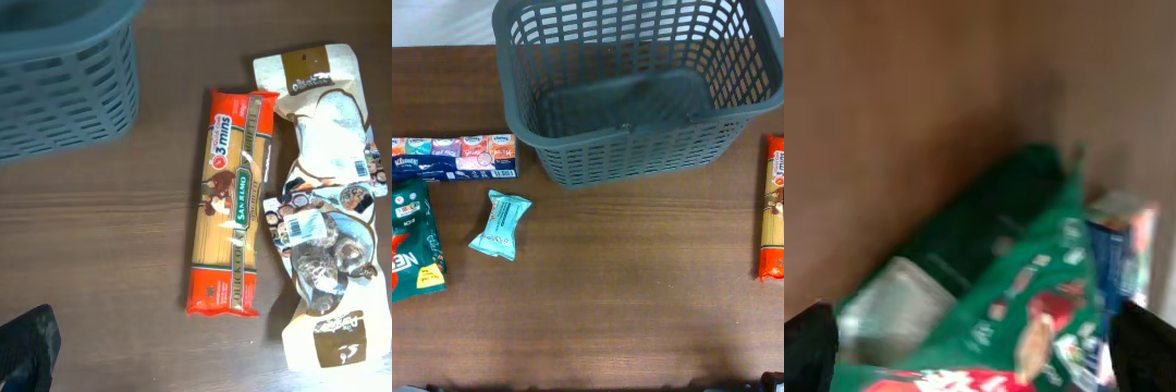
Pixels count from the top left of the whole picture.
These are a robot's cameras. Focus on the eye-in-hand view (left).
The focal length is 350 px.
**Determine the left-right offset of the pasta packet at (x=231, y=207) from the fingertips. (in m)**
0.005 metres left.

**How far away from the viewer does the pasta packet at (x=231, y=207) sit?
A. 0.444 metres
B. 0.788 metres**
A.

